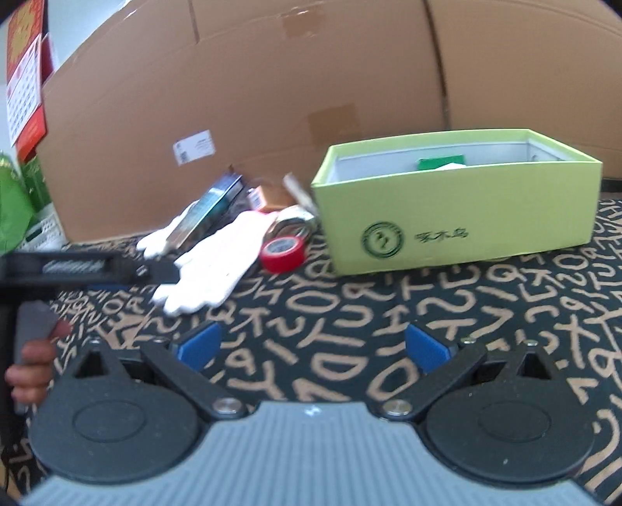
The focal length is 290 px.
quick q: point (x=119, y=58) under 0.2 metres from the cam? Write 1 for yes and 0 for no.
0
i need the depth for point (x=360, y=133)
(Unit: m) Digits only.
0.378
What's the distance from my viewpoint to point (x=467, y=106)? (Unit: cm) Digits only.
31.7
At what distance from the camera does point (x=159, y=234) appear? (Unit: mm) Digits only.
406
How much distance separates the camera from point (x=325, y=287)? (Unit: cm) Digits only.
24.8
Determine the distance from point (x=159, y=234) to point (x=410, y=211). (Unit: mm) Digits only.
366
